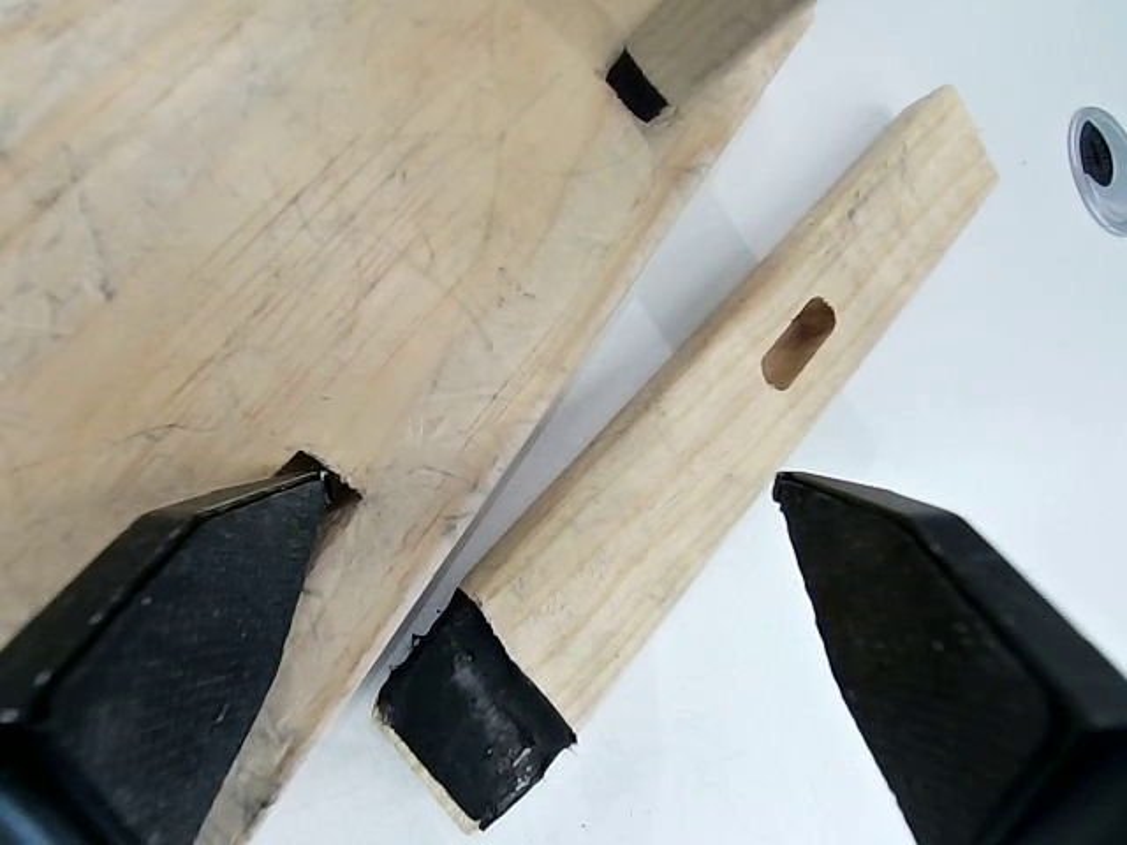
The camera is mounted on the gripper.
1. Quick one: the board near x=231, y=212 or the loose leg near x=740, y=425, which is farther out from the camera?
loose leg
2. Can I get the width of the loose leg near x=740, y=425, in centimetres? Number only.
3.8
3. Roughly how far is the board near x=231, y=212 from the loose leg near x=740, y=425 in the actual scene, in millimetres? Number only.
115
